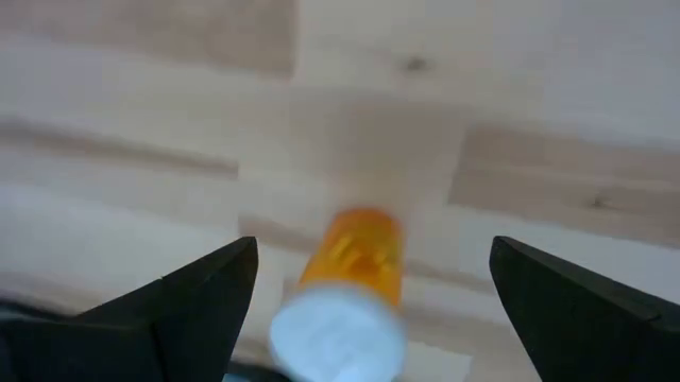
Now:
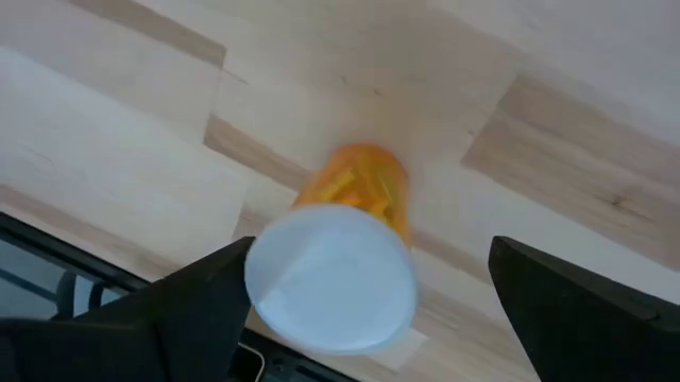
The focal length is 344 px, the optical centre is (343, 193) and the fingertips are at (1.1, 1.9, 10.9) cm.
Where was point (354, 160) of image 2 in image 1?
[351, 225]
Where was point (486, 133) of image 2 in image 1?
[459, 175]
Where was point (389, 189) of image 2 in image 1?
[383, 241]
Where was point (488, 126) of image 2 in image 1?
[458, 170]
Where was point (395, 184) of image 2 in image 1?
[387, 235]
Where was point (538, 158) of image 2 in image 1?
[510, 184]
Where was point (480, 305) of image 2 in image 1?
[486, 313]
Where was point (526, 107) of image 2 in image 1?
[487, 147]
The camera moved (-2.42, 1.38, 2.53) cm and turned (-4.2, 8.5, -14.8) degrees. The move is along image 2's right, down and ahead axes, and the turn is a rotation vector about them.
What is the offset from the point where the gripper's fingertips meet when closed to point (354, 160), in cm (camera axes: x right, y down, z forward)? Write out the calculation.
Same point in image 1: (351, 225)
Lens distortion: small
With the camera's turn undone = (351, 225) rotated by (4.2, -8.5, 14.8) degrees = (295, 194)
Shift in x = 295 − 354 = -59 px
Pixels from centre = 295 − 343 = -48 px
Depth = (focal length × move right − pixels from centre × move ahead) / shift = (344 × (-2.42) − (-48) × 2.53) / (-59) = (-832.48 − (-121.44)) / (-59) = -711.04 / (-59) = 12.1 cm
Right of the camera = (x − centre x) × depth / focal length = (354 − 343) × 12.1 / 344 = 0.4 cm
Down from the camera = (y − centre y) × depth / focal length = (160 − 193) × 12.1 / 344 = -1.2 cm
Offset = (right, down, depth) − fingertips = (0.4, -1.2, 12.1) − (1.1, 1.9, 10.9) = (-0.7, -3.1, 1.2) cm
Would the fingertips close on that exact spot? no
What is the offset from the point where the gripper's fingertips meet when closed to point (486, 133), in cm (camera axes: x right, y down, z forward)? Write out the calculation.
Same point in image 1: (459, 175)
Lens distortion: small
With the camera's turn undone = (459, 175) rotated by (4.2, -8.5, 14.8) degrees = (409, 174)
Shift in x = 409 − 486 = -77 px
Pixels from centre = 409 − 343 = 66 px
Depth = (focal length × move right − pixels from centre × move ahead) / shift = (344 × (-2.42) − 66 × 2.53) / (-77) = (-832.48 − 166.98) / (-77) = -999.46 / (-77) = 13.0 cm
Right of the camera = (x − centre x) × depth / focal length = (486 − 343) × 13.0 / 344 = 5.4 cm
Down from the camera = (y − centre y) × depth / focal length = (133 − 193) × 13.0 / 344 = -2.3 cm
Offset = (right, down, depth) − fingertips = (5.4, -2.3, 13.0) − (1.1, 1.9, 10.9) = (4.3, -4.2, 2.1) cm
Would the fingertips close on that exact spot? no
